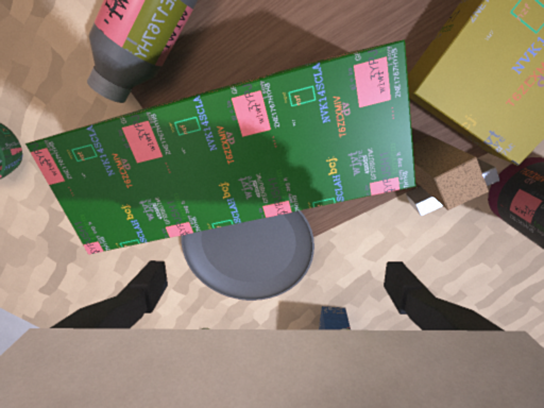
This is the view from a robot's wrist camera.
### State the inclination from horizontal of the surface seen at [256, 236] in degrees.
0

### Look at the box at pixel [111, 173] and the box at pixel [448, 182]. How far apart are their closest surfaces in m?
0.039

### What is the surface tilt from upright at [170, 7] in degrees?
42

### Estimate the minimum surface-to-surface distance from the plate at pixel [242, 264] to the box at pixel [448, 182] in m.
0.105

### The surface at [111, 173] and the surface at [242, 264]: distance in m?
0.203

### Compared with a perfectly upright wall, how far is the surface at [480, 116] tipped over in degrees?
90

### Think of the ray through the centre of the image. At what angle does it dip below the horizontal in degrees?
66

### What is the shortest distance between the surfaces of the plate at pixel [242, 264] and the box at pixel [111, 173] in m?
0.017

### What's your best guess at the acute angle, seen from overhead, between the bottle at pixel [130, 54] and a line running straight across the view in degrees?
53

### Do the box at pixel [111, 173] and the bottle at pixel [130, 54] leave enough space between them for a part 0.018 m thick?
no

